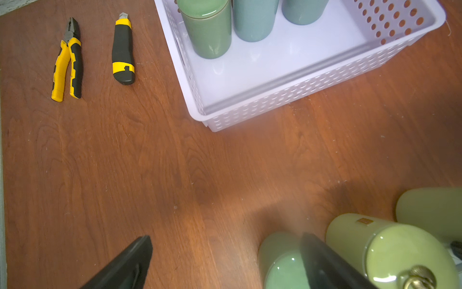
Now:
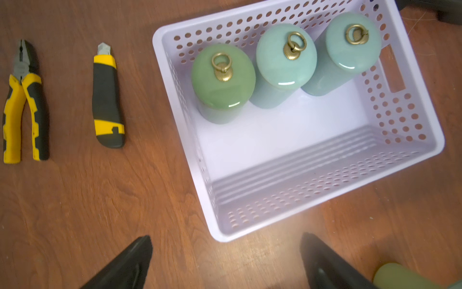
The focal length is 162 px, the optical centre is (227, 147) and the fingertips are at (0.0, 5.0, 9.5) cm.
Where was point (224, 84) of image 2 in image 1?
out of view
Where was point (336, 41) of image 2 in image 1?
out of view
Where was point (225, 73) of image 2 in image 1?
out of view
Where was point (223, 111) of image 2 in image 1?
[205, 26]
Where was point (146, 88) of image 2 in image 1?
[153, 40]
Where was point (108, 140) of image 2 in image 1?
[121, 76]
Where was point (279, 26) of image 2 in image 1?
out of view
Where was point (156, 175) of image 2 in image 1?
[157, 105]
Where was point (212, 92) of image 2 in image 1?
[192, 2]
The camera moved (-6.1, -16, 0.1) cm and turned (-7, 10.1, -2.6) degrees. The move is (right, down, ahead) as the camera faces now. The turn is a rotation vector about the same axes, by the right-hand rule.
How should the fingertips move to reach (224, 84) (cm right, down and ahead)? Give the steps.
In image 1: out of view, so can't triangulate
Depth ≈ 19.1 cm
Right of the camera ≈ -0.4 cm
Down from the camera ≈ -7.0 cm
From the fingertips = (right, down, depth) - fingertips = (-0.4, -7.0, 19.1) - (0.0, 5.0, 9.5) = (-0.4, -12.0, 9.6) cm
Between the fingers? no
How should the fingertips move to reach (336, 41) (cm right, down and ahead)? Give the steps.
In image 1: out of view, so can't triangulate
Depth ≈ 21.2 cm
Right of the camera ≈ 14.3 cm
Down from the camera ≈ -13.0 cm
From the fingertips = (right, down, depth) - fingertips = (14.3, -13.0, 21.2) - (0.0, 5.0, 9.5) = (14.3, -18.0, 11.7) cm
Between the fingers? no
